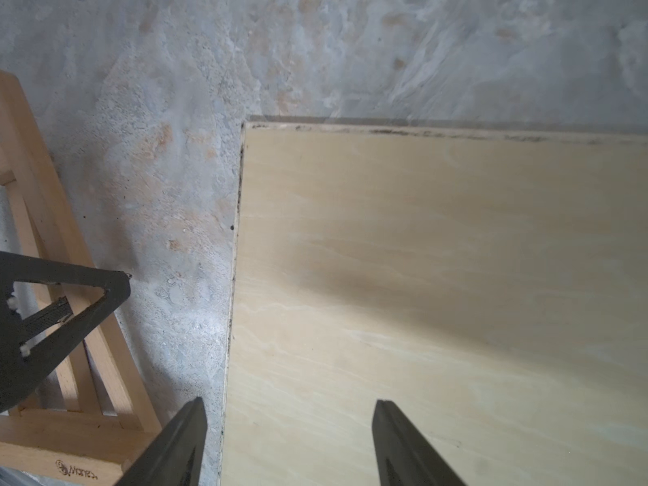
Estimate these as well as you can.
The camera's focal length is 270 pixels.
what correction lines the end effector up with the floor board at (458, 274)? horizontal and vertical
Reply in plain English. Answer: I'd say 7.9 cm to the right and 2.3 cm up.
From the camera, how far is the floor board at (458, 274)? Reply in plain English. Answer: That's 12.9 cm.
